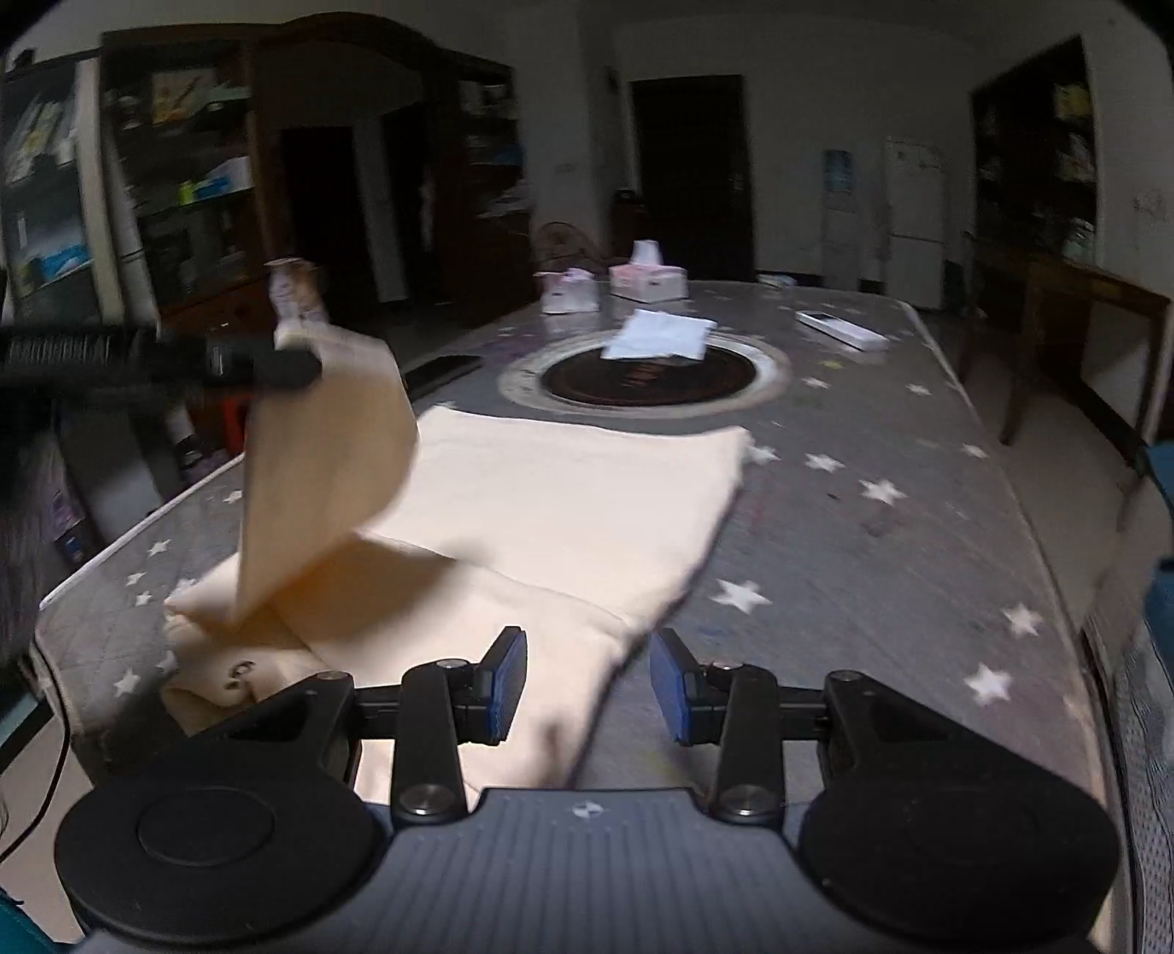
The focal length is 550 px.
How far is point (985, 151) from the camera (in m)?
2.762
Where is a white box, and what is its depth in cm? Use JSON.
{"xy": [642, 282], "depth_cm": 85.2}
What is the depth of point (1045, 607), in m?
0.211
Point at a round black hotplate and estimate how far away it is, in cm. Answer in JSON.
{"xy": [629, 382], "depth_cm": 54.6}
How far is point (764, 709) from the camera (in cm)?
7.9
